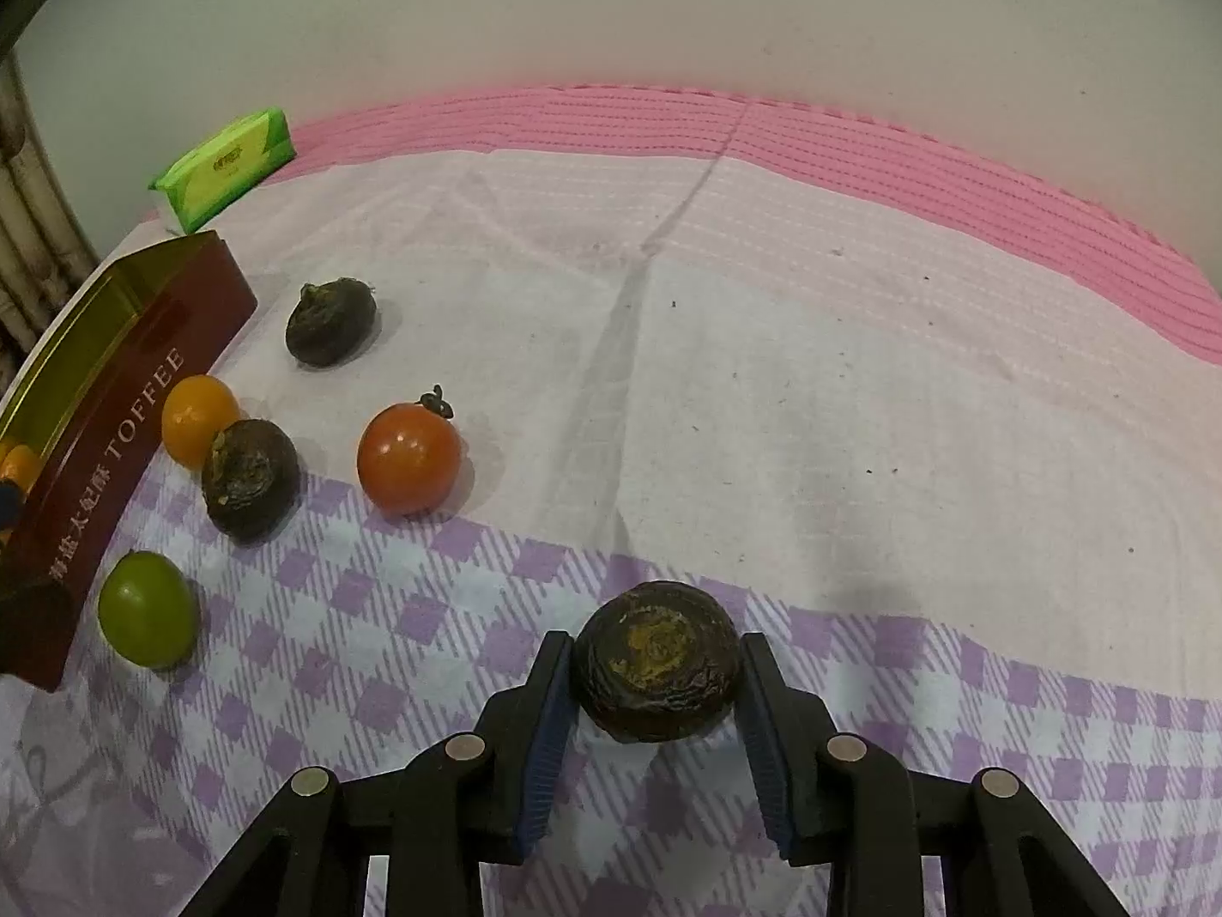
Which side of the dark round fruit @ (251, 474) would I tap, left or right as seen in the image, to move it farther from the dark wrinkled fruit @ (656, 656)? -> right
If air were blown at the dark round fruit @ (251, 474) from the photo's middle outward, which way would the dark round fruit @ (251, 474) be pushed, left or right? -> left
Claim one: the dark wrinkled fruit @ (656, 656) sits left of the red tomato @ (408, 446). Claim two: the dark wrinkled fruit @ (656, 656) sits right of the red tomato @ (408, 446). Which claim is false, the first claim or the second claim? -> the first claim
